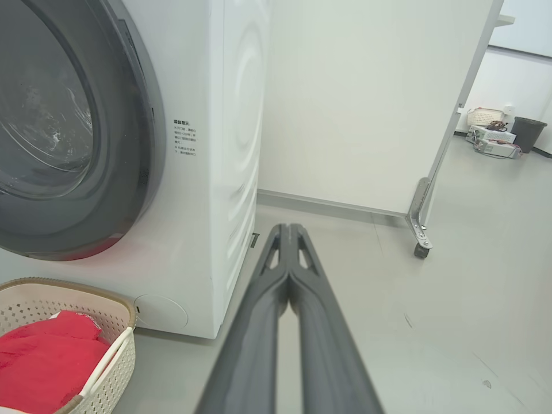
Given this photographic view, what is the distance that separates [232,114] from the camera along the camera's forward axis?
1.338ft

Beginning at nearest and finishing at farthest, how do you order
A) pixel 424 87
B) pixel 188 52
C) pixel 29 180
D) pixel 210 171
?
pixel 188 52, pixel 210 171, pixel 29 180, pixel 424 87

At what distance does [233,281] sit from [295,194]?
0.50 meters

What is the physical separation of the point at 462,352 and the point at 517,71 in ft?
9.88

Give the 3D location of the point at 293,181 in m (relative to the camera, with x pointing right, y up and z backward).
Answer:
(0.062, 0.092, -1.038)

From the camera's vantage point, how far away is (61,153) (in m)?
0.44

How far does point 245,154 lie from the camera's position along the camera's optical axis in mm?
552

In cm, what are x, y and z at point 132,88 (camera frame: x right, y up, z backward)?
(-15.3, 12.6, -29.7)

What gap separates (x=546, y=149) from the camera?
2512mm

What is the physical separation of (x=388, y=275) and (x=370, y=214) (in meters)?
0.37

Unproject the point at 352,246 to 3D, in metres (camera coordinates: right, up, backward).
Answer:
(0.253, -0.132, -0.952)

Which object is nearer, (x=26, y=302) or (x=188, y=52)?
(x=188, y=52)

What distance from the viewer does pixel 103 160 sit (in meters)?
0.36

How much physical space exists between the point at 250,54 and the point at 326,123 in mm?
500

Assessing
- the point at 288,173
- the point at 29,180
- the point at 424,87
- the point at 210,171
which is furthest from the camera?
the point at 288,173

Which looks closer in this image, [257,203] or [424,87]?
[424,87]

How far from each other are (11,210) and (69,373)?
25.5cm

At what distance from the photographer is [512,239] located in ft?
3.65

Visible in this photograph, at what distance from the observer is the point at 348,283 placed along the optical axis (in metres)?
0.80

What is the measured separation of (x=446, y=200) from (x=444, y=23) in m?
0.87

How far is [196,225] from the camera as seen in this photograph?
41.9cm

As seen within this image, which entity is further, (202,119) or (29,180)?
(29,180)

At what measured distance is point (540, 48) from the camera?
2385 millimetres
